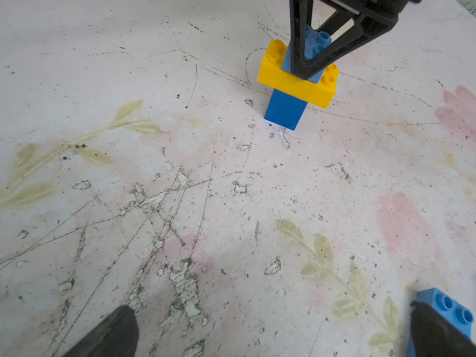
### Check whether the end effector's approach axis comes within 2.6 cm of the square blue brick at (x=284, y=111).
Yes.

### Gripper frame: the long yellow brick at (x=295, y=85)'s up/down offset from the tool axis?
Up by 3.7 cm.

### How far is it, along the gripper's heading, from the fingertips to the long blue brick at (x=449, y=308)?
7.2 cm.

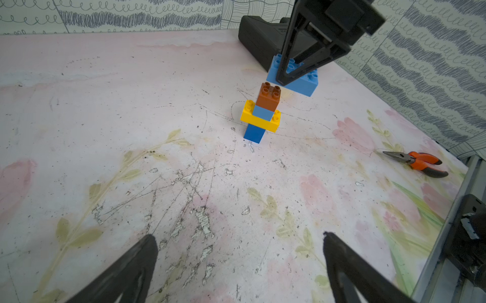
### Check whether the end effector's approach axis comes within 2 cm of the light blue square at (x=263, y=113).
No.

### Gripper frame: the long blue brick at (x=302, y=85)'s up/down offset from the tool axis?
Up by 5.5 cm.

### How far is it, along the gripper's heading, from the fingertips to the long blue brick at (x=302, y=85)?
17.0 cm.

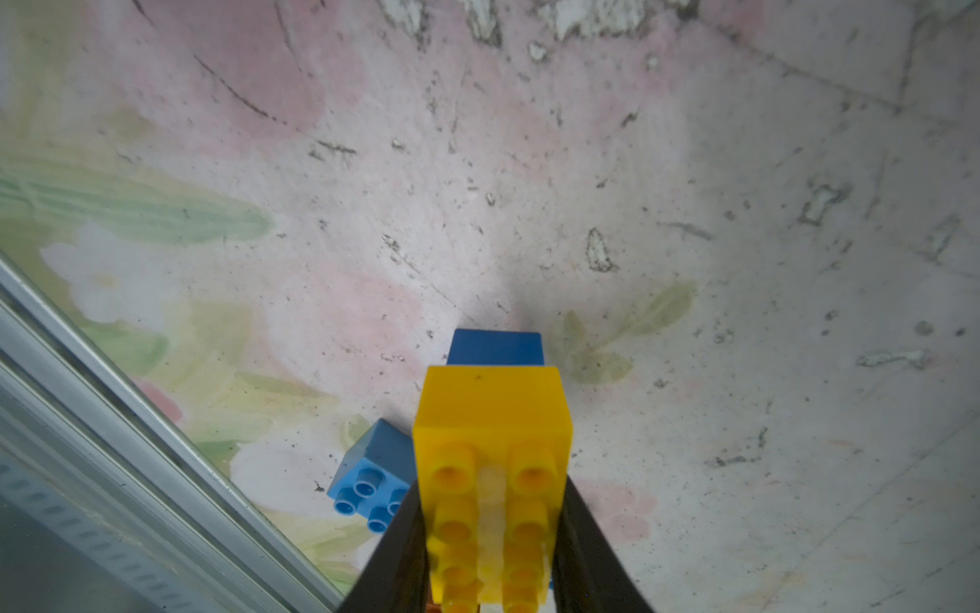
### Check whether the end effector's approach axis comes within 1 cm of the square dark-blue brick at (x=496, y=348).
No.

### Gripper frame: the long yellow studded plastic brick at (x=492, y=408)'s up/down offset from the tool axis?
Up by 3.5 cm.

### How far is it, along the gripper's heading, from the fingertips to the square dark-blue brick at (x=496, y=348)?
3.8 cm.

